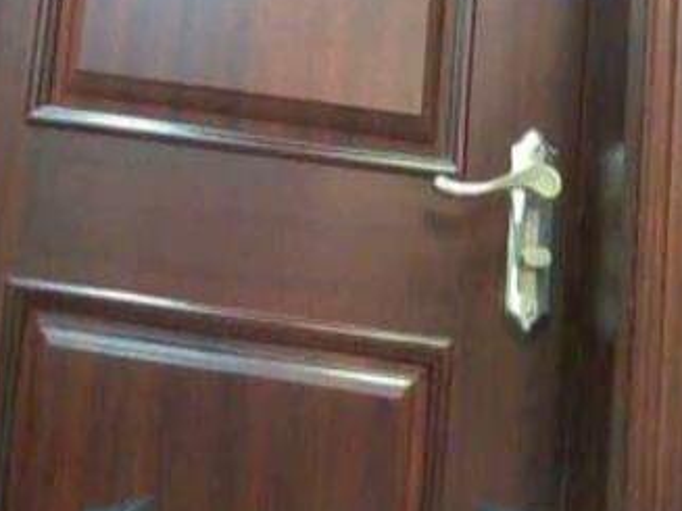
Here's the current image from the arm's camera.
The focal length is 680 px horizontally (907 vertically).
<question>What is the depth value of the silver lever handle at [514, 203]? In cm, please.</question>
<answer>Estimated at 67.4 cm.</answer>
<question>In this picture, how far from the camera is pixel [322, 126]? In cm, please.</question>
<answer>The depth is 68.0 cm.</answer>
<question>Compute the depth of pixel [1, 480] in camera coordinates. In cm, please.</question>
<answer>Around 61.8 cm.</answer>
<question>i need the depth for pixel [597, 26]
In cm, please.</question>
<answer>I'd say 68.7 cm.</answer>
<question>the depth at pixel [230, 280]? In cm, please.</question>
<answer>Around 65.7 cm.</answer>
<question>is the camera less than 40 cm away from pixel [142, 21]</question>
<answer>No.</answer>
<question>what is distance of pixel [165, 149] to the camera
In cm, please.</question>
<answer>Somewhere near 66.6 cm.</answer>
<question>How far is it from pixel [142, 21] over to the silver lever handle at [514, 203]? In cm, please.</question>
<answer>Best guess: 39.4 cm.</answer>
